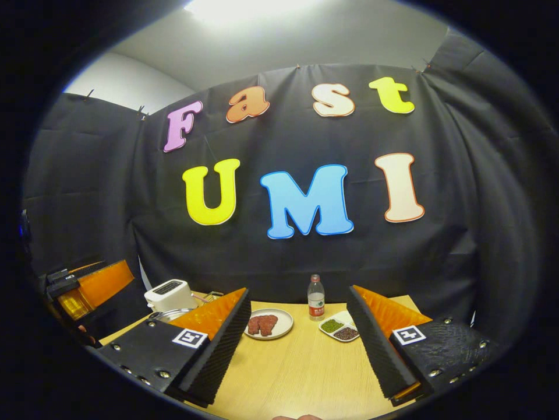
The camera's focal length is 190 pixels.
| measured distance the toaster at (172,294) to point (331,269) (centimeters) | 65 |
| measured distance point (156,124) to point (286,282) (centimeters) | 123 |
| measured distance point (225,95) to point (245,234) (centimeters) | 77 |
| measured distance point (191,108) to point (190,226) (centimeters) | 70 |
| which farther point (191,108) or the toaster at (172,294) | point (191,108) |
